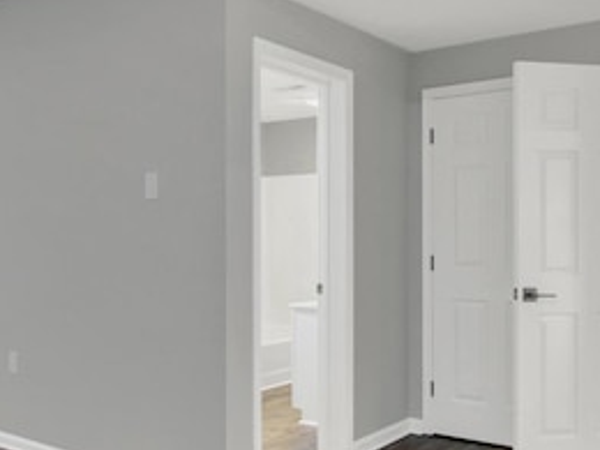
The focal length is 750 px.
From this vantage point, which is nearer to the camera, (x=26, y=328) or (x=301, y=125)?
(x=26, y=328)

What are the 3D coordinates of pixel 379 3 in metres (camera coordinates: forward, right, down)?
(3.82, 0.38, -1.09)

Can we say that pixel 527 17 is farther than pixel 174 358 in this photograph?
Yes

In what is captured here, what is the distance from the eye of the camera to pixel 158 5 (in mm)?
3516

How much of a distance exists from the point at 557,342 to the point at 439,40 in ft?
6.10

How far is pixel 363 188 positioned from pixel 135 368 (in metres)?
1.65

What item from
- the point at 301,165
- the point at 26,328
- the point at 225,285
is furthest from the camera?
the point at 301,165

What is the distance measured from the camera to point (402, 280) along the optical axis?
4.75 m

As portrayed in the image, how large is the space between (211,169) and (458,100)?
198cm

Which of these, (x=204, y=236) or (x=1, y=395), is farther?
(x=1, y=395)

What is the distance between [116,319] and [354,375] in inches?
53.9

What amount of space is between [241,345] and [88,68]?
65.2 inches

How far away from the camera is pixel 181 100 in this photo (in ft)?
11.2

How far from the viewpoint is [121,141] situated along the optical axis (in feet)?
12.0

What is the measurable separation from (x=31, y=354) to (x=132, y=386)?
33.1 inches

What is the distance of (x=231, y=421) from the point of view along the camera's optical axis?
130 inches

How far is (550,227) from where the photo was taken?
402 cm

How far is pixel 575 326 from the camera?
4.02m

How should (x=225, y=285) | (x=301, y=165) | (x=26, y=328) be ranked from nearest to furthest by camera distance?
(x=225, y=285)
(x=26, y=328)
(x=301, y=165)

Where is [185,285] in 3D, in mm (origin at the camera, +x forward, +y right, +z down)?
(3404, -533, 278)

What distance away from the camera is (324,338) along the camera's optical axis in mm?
4201

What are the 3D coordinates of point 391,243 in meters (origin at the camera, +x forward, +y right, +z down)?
(4.62, 0.53, 0.12)

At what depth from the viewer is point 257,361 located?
11.4ft
